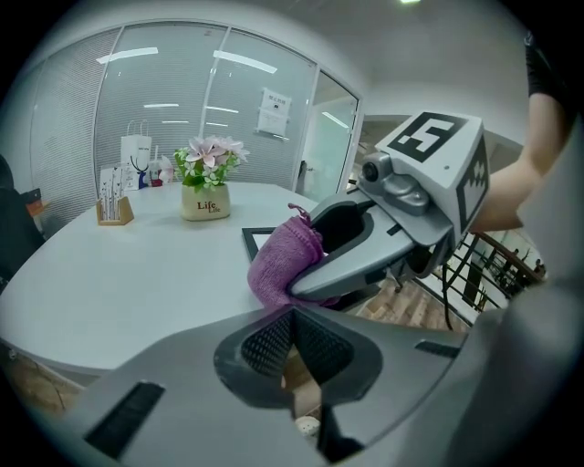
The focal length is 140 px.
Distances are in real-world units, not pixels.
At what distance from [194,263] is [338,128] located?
2.632 metres

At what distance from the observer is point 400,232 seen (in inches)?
3.89

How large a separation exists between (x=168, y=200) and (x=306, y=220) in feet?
1.706

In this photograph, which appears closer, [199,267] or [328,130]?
[199,267]

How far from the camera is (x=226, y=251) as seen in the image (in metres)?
0.206

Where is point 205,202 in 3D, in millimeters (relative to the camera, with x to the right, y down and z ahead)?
(-189, -72, 272)

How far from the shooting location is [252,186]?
83.9 cm

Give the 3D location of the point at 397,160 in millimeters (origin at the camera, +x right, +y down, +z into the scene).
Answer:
(100, -69, 102)

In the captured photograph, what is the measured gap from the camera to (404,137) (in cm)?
10.1

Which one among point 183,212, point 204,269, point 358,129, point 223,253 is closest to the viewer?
point 204,269

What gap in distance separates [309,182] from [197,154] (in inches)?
98.07

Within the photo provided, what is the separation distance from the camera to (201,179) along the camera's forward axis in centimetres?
23.9

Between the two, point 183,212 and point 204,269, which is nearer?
point 204,269

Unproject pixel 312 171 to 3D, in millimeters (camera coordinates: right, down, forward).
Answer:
(392, -1159, 2394)

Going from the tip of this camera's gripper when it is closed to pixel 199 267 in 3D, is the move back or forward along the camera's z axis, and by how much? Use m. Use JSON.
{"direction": "forward", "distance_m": 0.052}

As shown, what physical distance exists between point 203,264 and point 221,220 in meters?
0.165

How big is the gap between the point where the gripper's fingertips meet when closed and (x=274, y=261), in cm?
3.9

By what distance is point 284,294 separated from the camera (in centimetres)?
12.2

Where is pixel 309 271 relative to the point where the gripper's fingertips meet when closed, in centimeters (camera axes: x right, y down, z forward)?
(0.9, -2.0, 1.1)

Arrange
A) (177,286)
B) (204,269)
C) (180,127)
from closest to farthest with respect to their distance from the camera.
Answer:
1. (177,286)
2. (204,269)
3. (180,127)

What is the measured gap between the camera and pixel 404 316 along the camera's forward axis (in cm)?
92.6

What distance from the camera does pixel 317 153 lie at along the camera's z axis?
6.960ft

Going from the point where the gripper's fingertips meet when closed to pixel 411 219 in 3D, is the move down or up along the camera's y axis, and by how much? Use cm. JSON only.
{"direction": "up", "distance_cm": 6.6}

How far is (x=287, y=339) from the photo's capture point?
70 mm

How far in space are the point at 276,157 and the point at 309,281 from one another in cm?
162.2

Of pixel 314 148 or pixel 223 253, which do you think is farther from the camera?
pixel 314 148

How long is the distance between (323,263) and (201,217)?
0.290m
